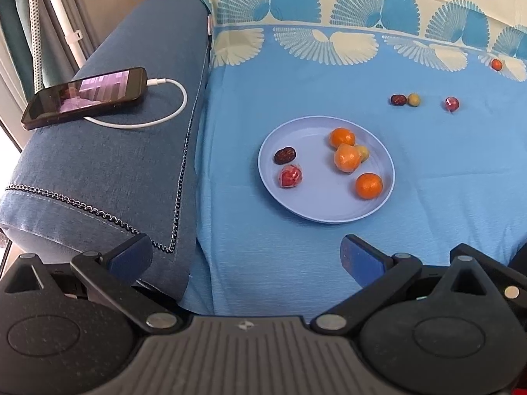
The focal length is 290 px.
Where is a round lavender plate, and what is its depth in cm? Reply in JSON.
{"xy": [326, 197], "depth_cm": 38.5}
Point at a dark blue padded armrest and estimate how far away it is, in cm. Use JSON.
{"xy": [138, 176], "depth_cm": 28.1}
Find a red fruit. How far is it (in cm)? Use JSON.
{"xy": [291, 174], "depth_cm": 38.5}
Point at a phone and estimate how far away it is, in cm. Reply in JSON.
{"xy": [93, 96], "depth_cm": 29.7}
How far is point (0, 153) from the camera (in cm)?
82.0
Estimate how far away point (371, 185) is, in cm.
36.1
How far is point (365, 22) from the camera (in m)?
0.666
